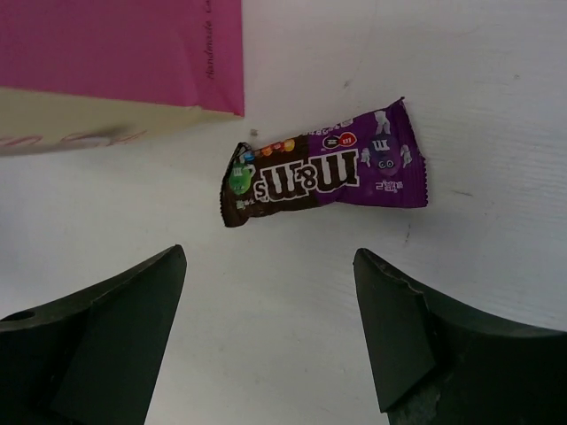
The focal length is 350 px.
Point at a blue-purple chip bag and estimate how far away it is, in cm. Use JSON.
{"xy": [365, 159], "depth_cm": 19.9}
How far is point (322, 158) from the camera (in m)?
0.209
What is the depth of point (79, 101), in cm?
14.8
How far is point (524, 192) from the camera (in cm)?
18.6
